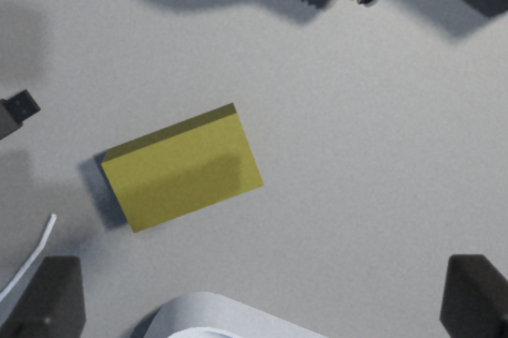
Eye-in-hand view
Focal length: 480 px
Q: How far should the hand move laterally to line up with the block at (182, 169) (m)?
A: 0.027 m left
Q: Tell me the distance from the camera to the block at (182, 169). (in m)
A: 0.225 m
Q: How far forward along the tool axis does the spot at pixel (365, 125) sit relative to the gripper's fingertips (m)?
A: 0.142 m
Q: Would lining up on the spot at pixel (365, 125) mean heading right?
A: Yes
